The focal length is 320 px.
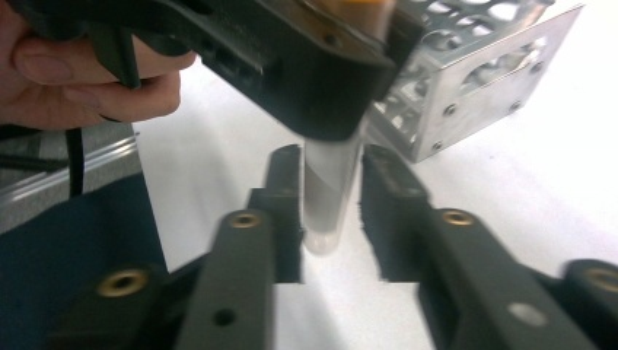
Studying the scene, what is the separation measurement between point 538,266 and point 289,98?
0.554 ft

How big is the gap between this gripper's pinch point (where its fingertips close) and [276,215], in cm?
4.1

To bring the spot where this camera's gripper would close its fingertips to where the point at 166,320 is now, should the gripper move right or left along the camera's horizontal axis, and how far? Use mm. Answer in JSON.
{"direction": "left", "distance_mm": 35}

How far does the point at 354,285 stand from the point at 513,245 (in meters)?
0.089

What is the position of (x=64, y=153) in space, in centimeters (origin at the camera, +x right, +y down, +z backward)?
(-89.6, -7.7, -115.6)

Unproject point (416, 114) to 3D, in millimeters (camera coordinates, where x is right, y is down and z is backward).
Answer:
(63, -35, -186)

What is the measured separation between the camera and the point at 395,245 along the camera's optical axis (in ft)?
0.257

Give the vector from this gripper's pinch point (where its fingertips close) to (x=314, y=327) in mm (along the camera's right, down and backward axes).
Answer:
(-6, 69, -45)

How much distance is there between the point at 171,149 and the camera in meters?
0.243

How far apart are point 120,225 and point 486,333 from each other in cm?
26.8

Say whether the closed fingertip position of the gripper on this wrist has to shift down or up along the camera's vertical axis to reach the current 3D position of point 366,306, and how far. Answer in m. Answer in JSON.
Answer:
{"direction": "down", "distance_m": 0.060}

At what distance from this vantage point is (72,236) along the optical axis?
0.244 metres

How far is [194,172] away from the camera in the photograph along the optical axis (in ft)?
0.743

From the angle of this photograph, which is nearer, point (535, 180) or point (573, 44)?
point (535, 180)

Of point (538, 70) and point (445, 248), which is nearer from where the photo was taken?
point (445, 248)

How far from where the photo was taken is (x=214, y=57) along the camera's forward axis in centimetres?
7.0

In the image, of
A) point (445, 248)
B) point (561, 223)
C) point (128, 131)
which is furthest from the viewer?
point (128, 131)

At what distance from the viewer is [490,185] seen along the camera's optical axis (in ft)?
0.636

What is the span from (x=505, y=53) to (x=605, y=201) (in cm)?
10.4

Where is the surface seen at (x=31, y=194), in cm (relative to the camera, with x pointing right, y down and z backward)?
(-95.3, 6.9, -108.0)

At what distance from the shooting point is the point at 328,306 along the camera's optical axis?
0.162 meters

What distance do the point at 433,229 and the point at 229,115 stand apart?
21.9 cm

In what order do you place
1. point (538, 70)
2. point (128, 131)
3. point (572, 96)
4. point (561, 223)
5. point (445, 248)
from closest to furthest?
point (445, 248)
point (561, 223)
point (538, 70)
point (572, 96)
point (128, 131)

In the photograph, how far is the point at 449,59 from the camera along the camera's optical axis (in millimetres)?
155

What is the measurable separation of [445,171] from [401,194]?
0.478ft

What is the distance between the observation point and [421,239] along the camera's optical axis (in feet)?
0.239

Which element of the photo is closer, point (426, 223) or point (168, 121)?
point (426, 223)
